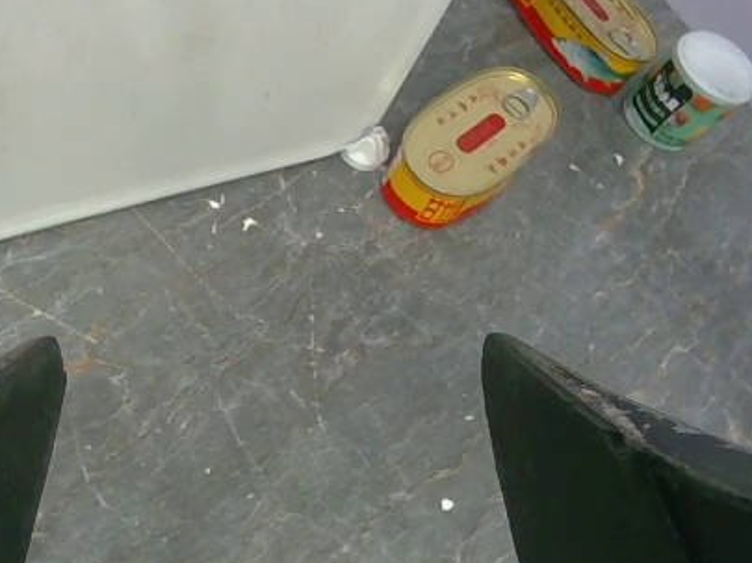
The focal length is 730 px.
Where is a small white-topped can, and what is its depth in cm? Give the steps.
Location: (704, 82)
Edge pixels: (661, 64), (719, 122)
Apparent size = sqrt((719 - 661)^2 + (122 - 64)^2) = 82 px
Real size: about 6.3 cm
Depth = focal length * real size / apparent size = 730 * 6.3 / 82 = 56.1 cm
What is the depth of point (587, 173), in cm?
55.7
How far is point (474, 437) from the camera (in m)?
0.430
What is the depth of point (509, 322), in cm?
47.5
